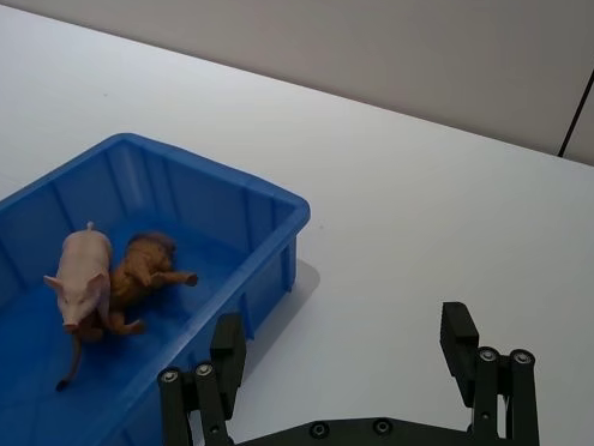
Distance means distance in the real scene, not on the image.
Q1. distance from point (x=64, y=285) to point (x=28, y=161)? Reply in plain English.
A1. Going straight from point (x=64, y=285) to point (x=28, y=161) covers 25.7 cm.

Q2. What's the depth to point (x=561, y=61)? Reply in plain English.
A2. Seen from the camera, point (x=561, y=61) lies at a depth of 43.0 cm.

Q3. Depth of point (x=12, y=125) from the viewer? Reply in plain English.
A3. The depth of point (x=12, y=125) is 52.6 cm.

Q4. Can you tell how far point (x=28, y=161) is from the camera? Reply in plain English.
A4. Measured from the camera, point (x=28, y=161) is 47.8 cm away.

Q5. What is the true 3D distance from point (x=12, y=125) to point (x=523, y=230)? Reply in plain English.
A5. From point (x=12, y=125) to point (x=523, y=230) it is 53.3 cm.

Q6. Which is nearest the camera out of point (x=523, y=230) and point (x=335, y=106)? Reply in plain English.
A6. Out of point (x=523, y=230) and point (x=335, y=106), closest to the camera is point (x=523, y=230).

